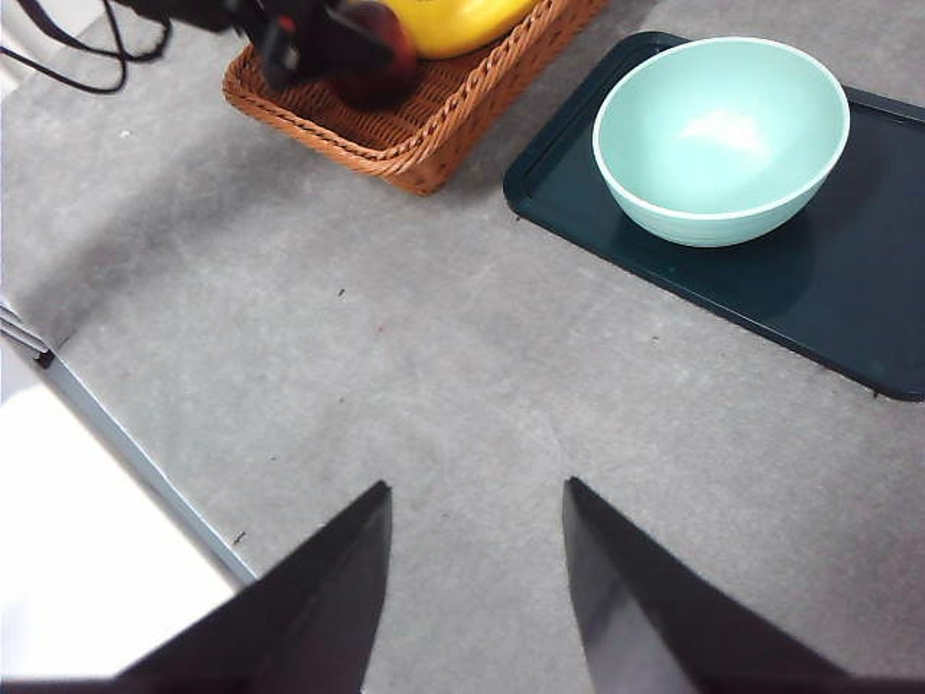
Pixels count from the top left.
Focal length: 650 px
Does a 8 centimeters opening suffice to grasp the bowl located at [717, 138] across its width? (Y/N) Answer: N.
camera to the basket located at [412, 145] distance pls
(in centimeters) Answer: 37.2
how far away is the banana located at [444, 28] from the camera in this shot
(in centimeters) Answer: 44.6
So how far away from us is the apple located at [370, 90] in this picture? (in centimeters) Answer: 45.1
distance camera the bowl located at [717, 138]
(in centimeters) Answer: 37.8
